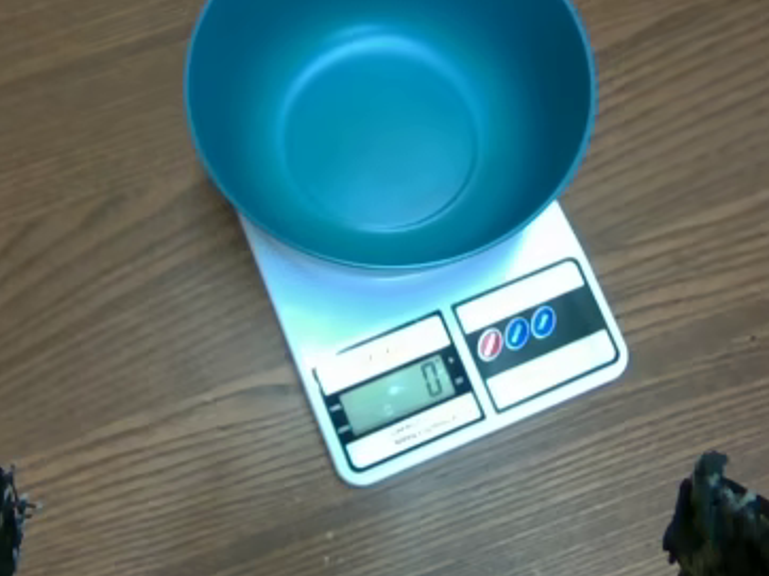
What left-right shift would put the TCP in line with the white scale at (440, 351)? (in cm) Looks like 4.1 centimetres to the right.
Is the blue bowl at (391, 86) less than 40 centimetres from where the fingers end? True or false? true
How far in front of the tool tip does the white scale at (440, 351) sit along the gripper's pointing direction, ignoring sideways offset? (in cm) Looks like 20.8 centimetres.
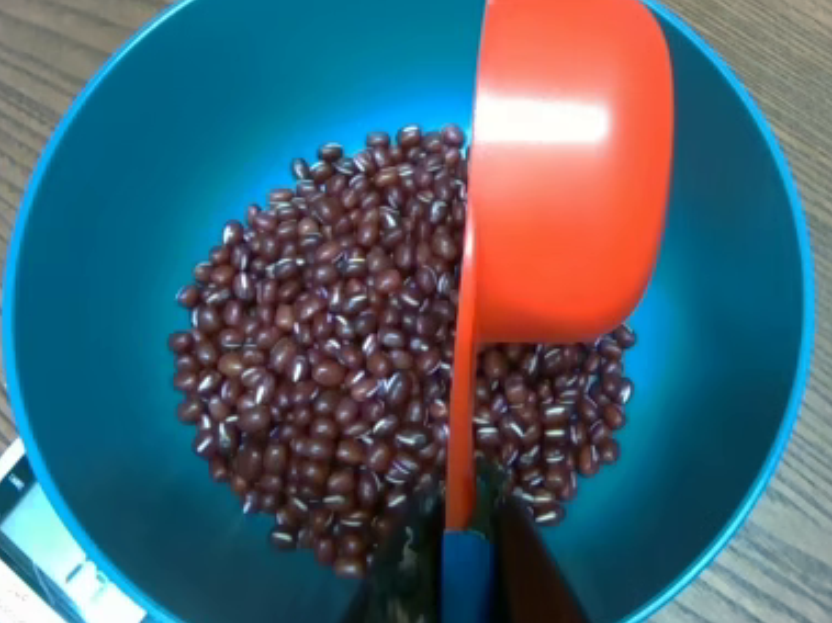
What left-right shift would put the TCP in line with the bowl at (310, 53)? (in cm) Looks like 4.8 centimetres to the left.
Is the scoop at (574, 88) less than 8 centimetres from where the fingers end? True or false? true
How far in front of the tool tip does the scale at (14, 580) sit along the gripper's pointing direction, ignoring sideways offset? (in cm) Looks like 7.4 centimetres.
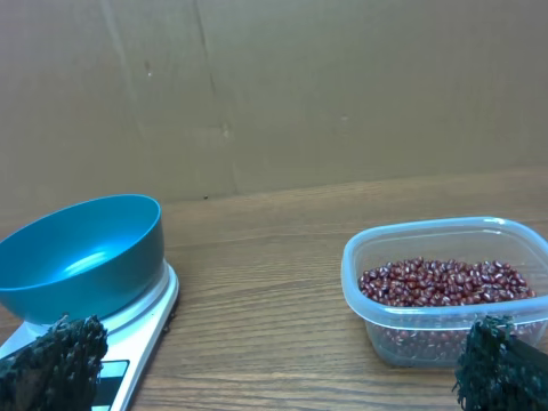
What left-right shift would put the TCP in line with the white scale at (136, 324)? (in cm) Looks like 14.3 centimetres to the left.
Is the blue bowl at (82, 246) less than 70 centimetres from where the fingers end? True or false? true
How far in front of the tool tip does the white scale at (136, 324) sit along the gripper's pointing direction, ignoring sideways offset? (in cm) Looks like 19.6 centimetres.
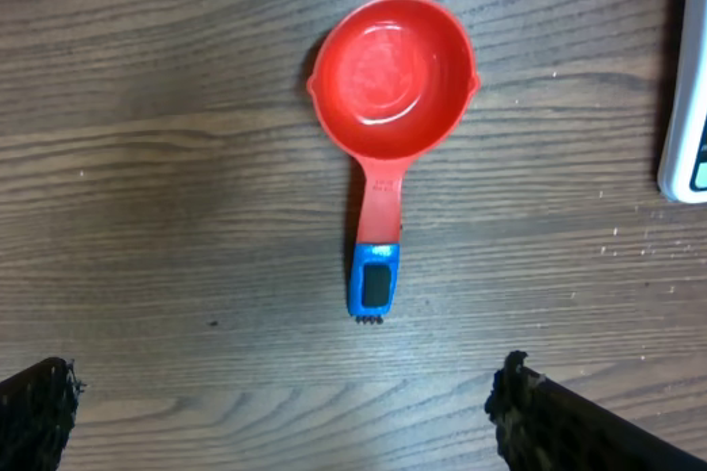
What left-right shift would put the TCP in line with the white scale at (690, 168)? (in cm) Looks like 17.9 centimetres to the right.
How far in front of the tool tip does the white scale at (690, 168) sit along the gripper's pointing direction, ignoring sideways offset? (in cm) Looks like 11.6 centimetres.
